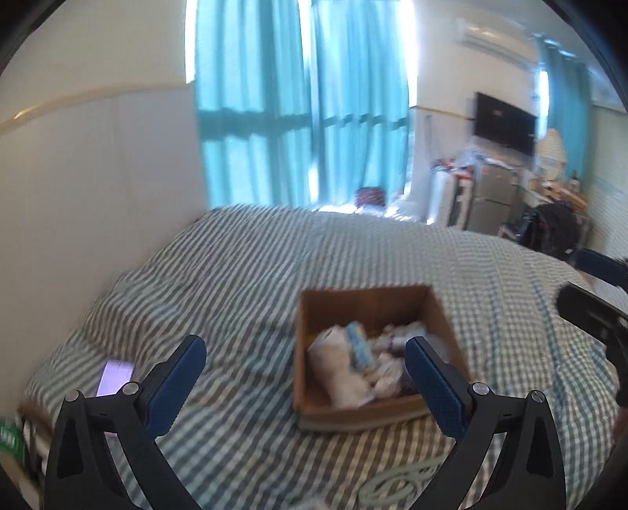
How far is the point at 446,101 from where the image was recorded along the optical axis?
4.775 ft

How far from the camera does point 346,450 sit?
0.813ft

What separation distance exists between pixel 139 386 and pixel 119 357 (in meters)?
0.47

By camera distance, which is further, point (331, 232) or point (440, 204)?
point (440, 204)

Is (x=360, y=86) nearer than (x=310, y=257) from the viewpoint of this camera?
No

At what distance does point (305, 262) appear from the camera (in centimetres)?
54.4

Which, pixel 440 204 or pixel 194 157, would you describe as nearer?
pixel 194 157

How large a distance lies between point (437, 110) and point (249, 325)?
2258mm

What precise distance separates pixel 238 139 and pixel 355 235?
2.647ft

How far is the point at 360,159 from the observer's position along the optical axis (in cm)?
213.9

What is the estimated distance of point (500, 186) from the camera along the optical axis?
138.8cm

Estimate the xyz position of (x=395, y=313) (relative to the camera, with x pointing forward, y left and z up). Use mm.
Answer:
(390, -156, -76)

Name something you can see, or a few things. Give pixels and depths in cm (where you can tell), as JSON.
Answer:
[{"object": "box", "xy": [365, 294], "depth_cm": 36.6}, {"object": "hanger", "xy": [397, 483]}]

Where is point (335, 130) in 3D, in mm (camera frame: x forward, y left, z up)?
(2010, -289, 1314)

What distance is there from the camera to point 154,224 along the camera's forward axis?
0.60 meters

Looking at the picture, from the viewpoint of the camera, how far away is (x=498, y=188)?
1.40 metres

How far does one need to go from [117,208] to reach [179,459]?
57.4 centimetres

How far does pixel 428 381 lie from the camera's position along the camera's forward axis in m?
0.08
